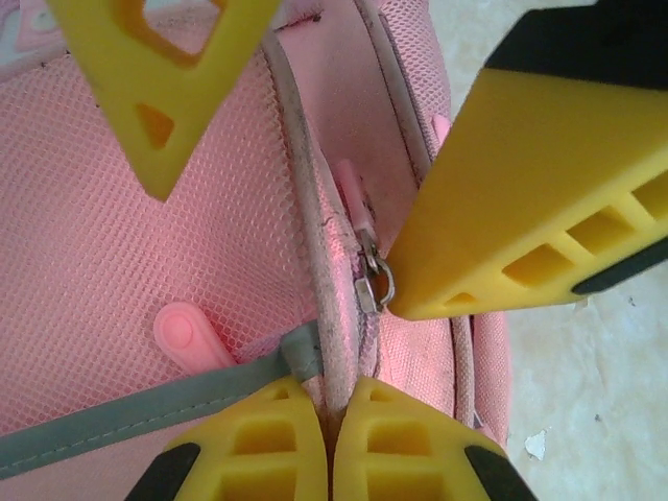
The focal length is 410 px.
Query: What's the spatial distance between pixel <241, 409> and pixel <75, 112> (inches)? Round it. Say it as you would aloud.
Result: four inches
Query: Report the point-to-point distance between pixel <555, 392> and pixel <532, 230>. Report lengths in inches. Round it. Say it as you would aloud.
Result: eight inches
Query: distance camera pixel <399, 295>
Report lengths in inches. Round it. Say it as you would aloud.
Result: three inches
Query: Pixel <199, 316> and pixel <532, 230>: which is further from the camera?
Result: pixel <199, 316>
